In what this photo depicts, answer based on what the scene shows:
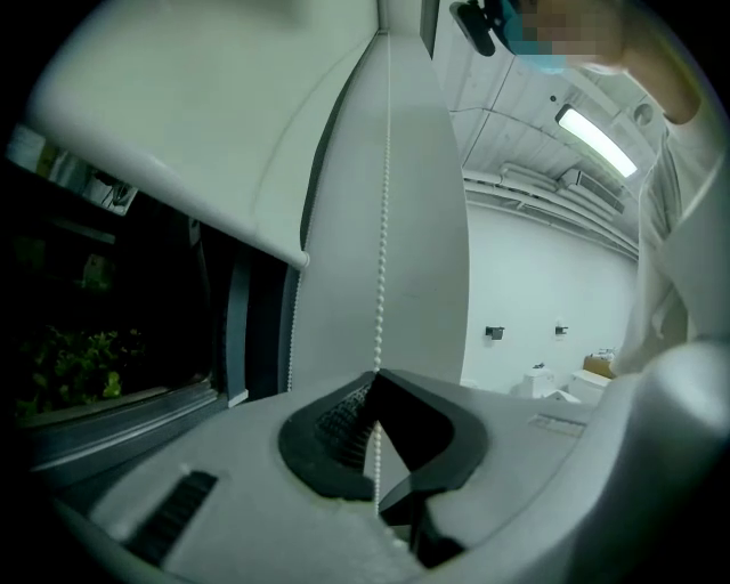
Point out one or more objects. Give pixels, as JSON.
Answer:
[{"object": "bead chain", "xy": [382, 229]}]

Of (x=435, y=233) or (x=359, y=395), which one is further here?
(x=435, y=233)

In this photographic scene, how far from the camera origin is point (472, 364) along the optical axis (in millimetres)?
1583

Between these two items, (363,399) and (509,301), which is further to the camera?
(509,301)

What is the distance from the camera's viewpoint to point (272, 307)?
0.190 m

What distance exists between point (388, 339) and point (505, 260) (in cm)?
216.4

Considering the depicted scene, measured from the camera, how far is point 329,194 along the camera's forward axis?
234mm

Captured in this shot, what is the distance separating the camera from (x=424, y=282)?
0.697 feet

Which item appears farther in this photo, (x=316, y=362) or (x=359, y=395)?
(x=316, y=362)

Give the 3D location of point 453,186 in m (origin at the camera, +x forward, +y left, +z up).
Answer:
(0.224, -0.130, 0.160)

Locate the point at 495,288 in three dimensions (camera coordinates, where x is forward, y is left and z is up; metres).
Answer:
(1.642, -1.398, 0.031)

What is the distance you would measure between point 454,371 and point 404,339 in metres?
0.081

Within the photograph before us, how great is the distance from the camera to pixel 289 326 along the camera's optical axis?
203 mm

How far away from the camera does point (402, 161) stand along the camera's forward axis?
231mm

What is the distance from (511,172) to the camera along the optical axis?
4.085 ft

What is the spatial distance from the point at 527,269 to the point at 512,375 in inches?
49.42

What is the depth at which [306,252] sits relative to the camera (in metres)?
0.222

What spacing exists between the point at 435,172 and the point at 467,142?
1.848 meters
